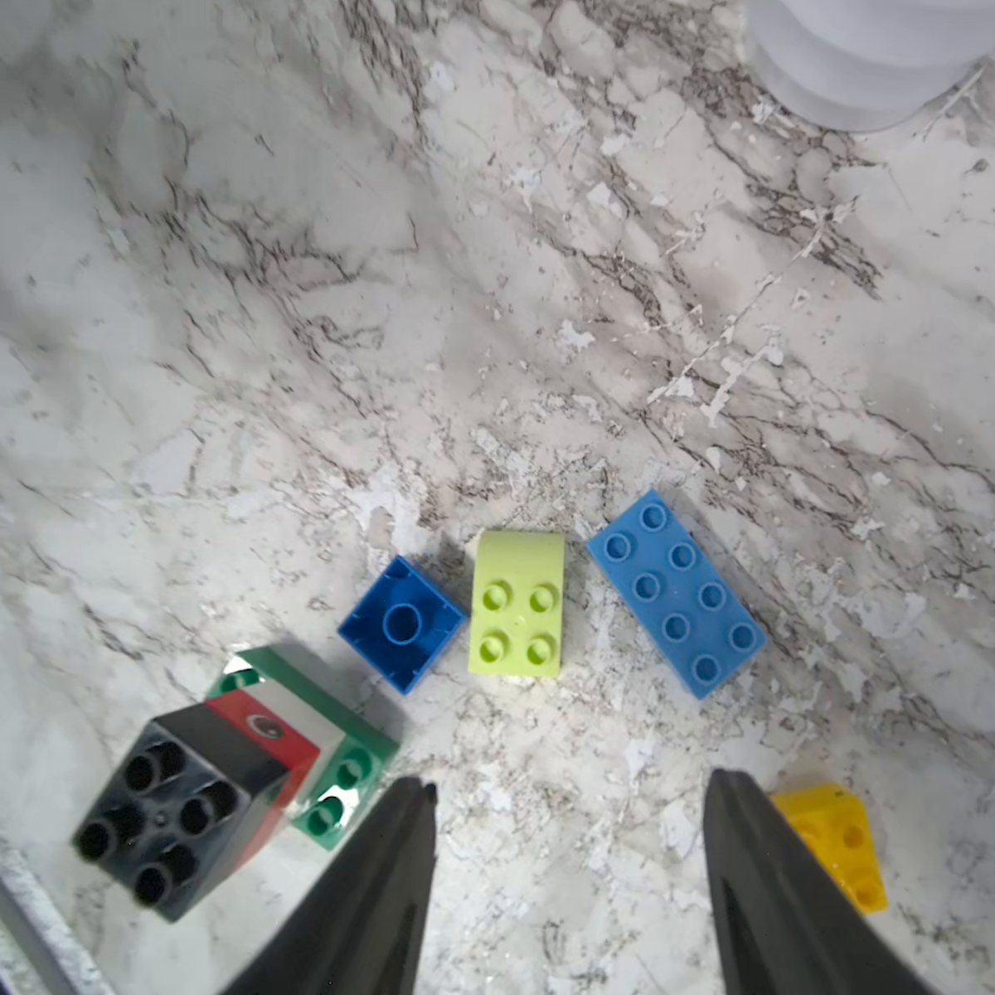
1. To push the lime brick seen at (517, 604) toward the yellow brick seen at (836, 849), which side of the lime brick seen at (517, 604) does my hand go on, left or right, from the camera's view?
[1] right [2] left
[2] left
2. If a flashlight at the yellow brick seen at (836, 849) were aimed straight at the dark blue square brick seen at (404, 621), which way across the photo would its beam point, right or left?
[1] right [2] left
[2] left
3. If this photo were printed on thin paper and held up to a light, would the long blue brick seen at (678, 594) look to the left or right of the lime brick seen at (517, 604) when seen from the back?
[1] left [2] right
[1] left
